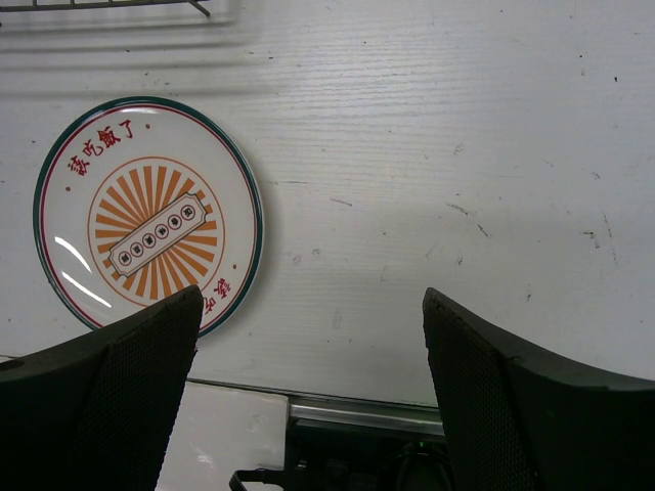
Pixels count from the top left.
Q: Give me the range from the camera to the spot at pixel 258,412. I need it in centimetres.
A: ~30.0 centimeters
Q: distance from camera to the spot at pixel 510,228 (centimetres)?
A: ~26.4 centimeters
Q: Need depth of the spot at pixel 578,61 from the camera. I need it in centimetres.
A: ~24.7 centimeters
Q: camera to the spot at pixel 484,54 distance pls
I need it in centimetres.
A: ~25.6 centimeters
